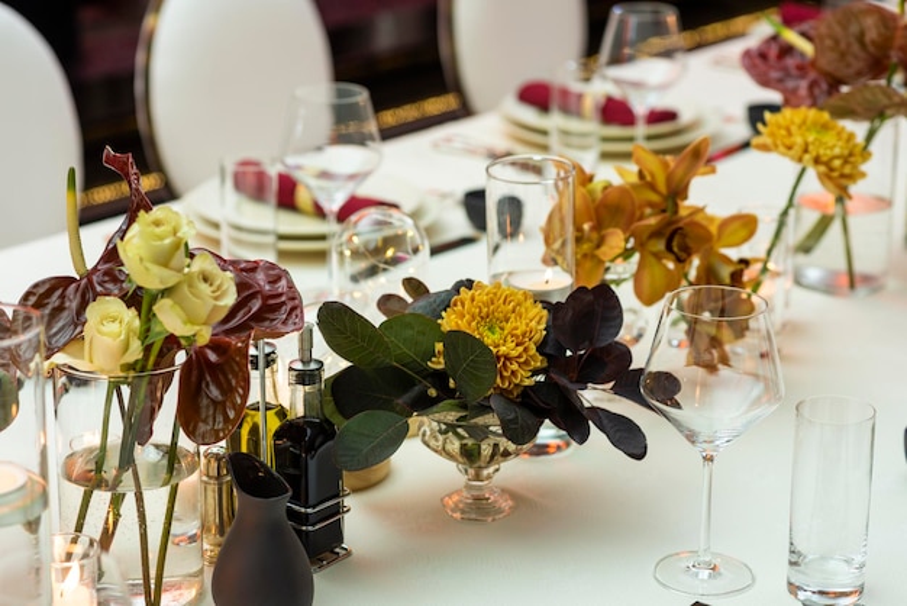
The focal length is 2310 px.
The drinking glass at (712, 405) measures 0.1 m across.
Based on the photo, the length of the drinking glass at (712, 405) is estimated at 0.2 m.
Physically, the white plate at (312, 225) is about 0.3 m in length.
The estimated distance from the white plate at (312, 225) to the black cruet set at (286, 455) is 0.7 m.
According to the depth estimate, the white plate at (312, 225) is 2.5 m from the camera.
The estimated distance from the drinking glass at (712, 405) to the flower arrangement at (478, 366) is 0.2 m.
